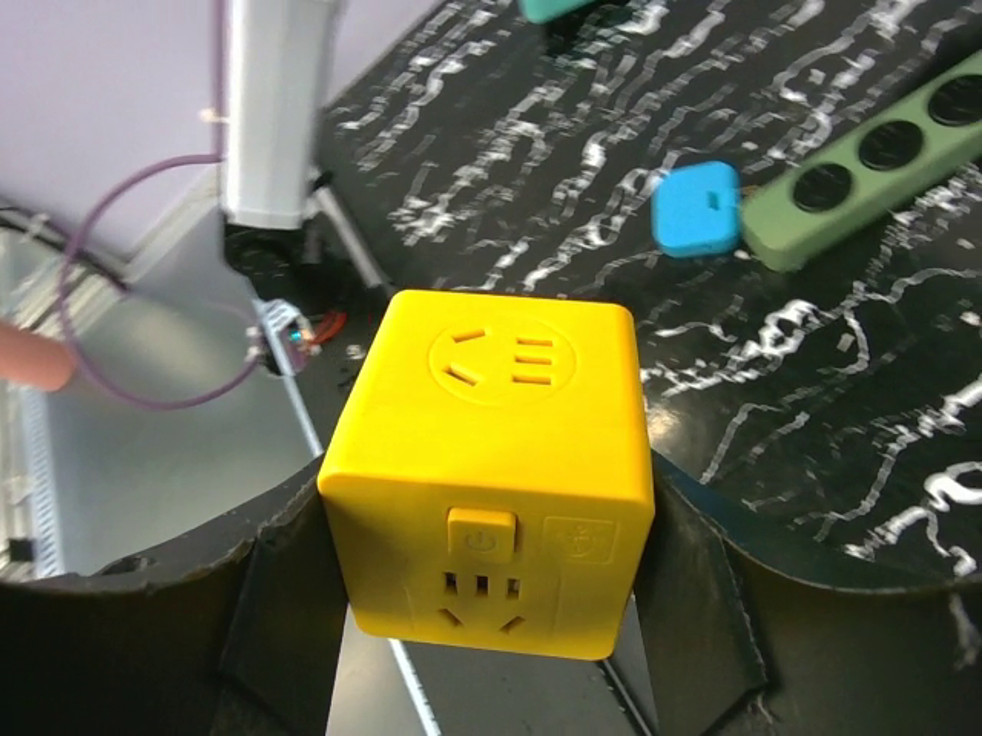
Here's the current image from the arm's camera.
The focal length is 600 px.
breadth of the yellow plug @ (485, 479) - 6 centimetres
